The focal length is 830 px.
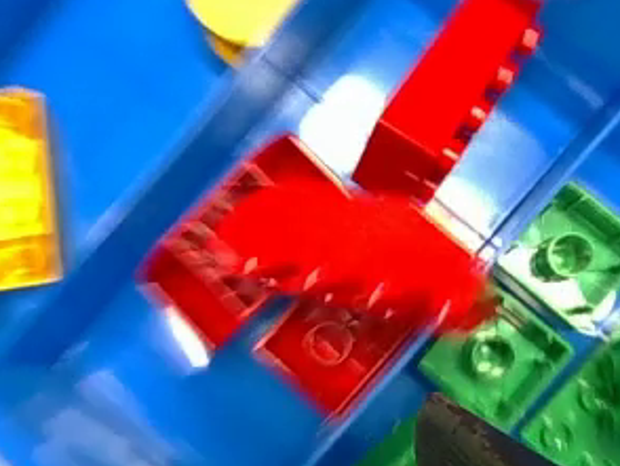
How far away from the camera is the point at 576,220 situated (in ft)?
0.825

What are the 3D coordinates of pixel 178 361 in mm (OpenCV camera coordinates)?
(-43, 42, 267)

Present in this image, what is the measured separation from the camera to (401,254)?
19.0cm

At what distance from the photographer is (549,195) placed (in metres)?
0.223

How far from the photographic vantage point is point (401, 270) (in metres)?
0.189

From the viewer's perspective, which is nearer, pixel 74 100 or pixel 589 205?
pixel 589 205

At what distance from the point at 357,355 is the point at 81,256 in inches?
3.30

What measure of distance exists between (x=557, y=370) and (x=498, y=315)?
2.3 cm

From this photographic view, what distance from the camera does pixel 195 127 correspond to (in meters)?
0.221

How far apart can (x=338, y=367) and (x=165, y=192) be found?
71 mm

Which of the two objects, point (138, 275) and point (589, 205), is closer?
point (589, 205)

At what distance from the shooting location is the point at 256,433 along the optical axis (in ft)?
0.863

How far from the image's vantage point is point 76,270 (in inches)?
8.70

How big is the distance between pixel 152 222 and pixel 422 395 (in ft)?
0.324

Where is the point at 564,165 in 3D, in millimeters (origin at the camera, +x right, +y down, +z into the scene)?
(68, -18, 236)

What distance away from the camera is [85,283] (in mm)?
233

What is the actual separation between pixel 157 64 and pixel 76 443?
0.130 m

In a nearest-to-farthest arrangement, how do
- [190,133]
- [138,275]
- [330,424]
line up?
[190,133] → [330,424] → [138,275]

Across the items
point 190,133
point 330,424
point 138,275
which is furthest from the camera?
point 138,275

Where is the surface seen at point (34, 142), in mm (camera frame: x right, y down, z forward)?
(-88, -29, 259)

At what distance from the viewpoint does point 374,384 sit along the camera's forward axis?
8.70 inches

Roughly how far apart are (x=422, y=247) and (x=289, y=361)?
70 millimetres

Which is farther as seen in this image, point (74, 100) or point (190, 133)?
point (74, 100)
